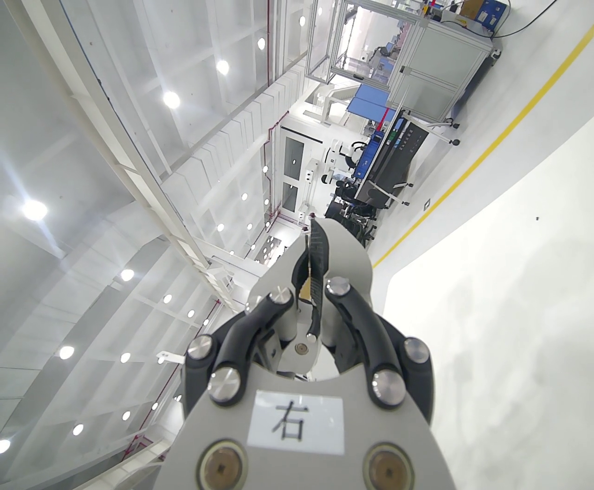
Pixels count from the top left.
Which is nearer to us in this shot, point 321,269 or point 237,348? point 237,348
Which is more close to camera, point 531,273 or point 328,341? point 328,341
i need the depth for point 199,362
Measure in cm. 8.0
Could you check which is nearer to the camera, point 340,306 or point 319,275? point 340,306
